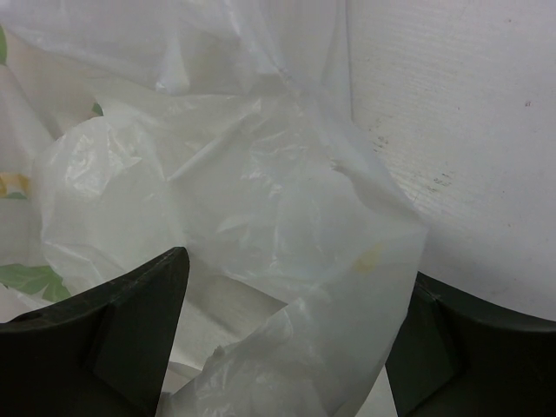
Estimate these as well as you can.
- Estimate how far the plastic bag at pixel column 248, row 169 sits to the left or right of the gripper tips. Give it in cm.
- About 1.7 cm left.
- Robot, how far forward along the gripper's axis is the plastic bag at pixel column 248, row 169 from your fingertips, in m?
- Estimated 0.068 m.
